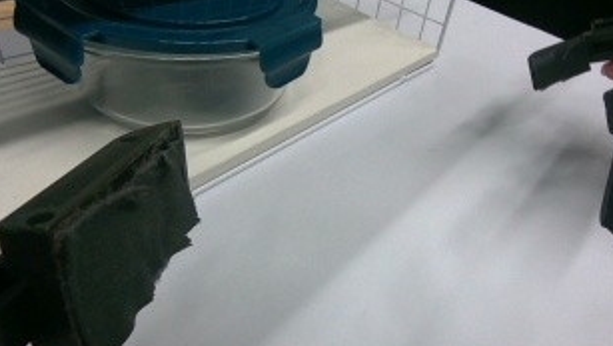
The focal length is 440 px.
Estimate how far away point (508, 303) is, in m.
0.21
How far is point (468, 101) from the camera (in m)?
0.36
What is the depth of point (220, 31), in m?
0.21
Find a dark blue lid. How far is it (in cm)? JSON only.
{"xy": [166, 1], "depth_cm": 26.1}
